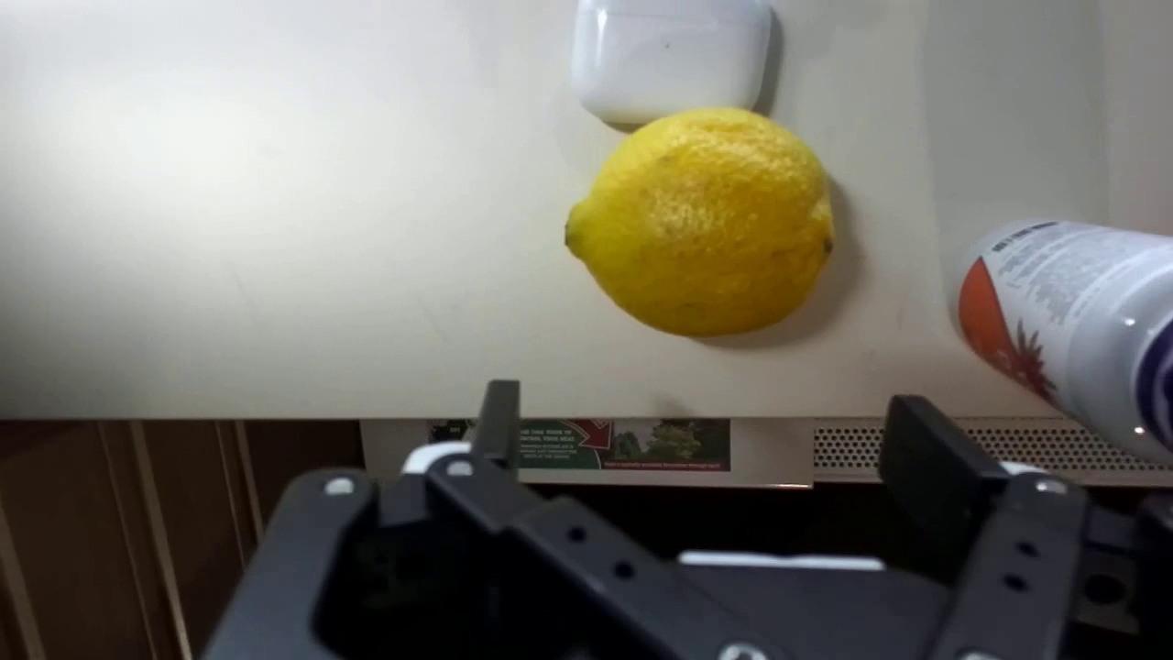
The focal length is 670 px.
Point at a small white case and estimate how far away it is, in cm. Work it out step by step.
Position in the image: (670, 53)
Edge pixels: (572, 61), (764, 61)
Apparent span = 764 - 572 = 192 px
Real span ≈ 5.9 cm
Depth = focal length × real span / apparent span = 670 × 5.9 / 192 = 20.6 cm
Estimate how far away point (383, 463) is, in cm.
47.0
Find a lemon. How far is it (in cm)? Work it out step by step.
Position in the image: (698, 225)
Edge pixels: (613, 154), (807, 293)
Apparent span = √((807 - 613)² + (293 - 154)²) = 239 px
Real span ≈ 6.7 cm
Depth = focal length × real span / apparent span = 670 × 6.7 / 239 = 18.8 cm
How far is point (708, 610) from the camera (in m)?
0.075
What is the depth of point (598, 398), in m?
0.253
